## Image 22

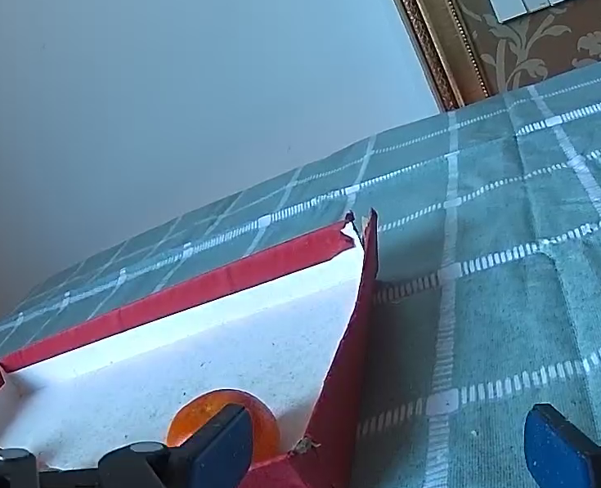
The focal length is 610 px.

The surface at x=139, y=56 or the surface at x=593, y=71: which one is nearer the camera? surface at x=593, y=71
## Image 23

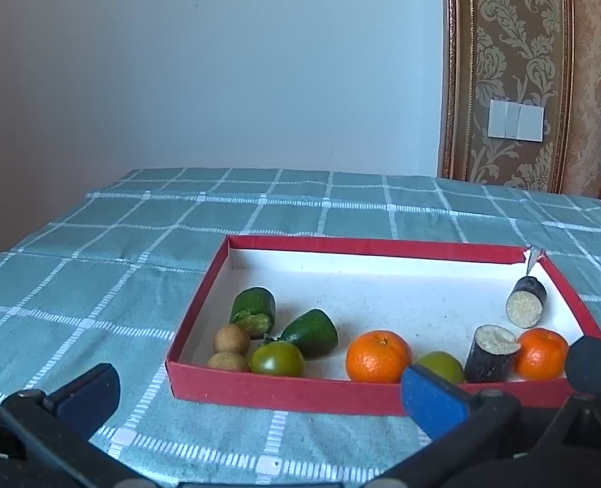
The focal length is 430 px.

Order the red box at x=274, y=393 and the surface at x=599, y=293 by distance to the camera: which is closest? red box at x=274, y=393
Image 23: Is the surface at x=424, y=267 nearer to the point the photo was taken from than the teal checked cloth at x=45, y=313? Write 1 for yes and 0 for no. 0
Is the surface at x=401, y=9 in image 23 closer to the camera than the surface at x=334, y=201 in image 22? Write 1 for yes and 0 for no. 0
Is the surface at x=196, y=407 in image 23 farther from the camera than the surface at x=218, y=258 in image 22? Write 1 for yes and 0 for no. 0
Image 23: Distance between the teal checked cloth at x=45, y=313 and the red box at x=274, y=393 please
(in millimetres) 241
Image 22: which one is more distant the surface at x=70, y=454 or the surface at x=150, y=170 surface at x=150, y=170
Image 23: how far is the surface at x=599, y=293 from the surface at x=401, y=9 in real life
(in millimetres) 724
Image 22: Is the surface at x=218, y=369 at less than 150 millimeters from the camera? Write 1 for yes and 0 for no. 0
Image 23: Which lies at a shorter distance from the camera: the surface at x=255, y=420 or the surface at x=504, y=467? surface at x=504, y=467
